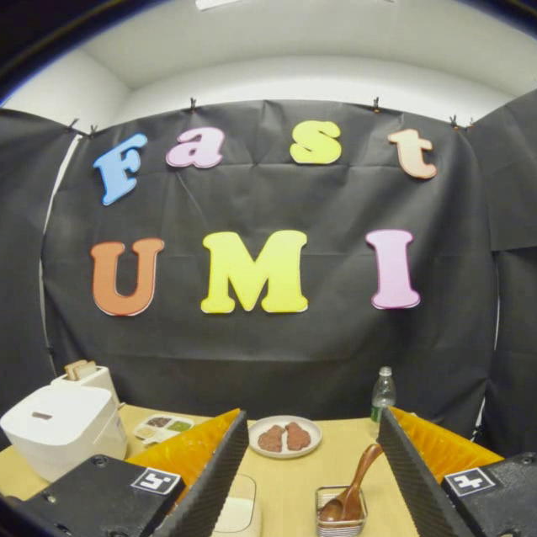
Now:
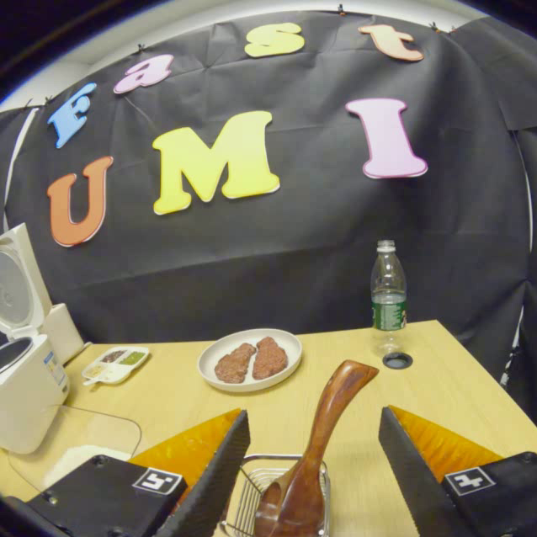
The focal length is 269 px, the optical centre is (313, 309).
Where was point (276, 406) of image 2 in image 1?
[307, 468]
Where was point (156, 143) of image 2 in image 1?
[206, 241]
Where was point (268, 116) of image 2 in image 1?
[303, 238]
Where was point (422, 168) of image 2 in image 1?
[416, 300]
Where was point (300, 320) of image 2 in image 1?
[312, 409]
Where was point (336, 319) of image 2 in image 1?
[337, 409]
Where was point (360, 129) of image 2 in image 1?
[374, 261]
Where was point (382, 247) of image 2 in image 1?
[383, 372]
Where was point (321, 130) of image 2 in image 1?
[344, 259]
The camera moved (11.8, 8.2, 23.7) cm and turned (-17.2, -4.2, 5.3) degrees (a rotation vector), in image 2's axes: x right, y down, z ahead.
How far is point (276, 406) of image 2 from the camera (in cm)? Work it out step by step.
In image 1: (307, 468)
Lens distortion: too large to triangulate
Depth by eye ≈ 38.6 cm
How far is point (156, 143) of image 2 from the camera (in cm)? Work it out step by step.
In image 1: (206, 241)
Lens distortion: too large to triangulate
Depth by eye ≈ 54.3 cm
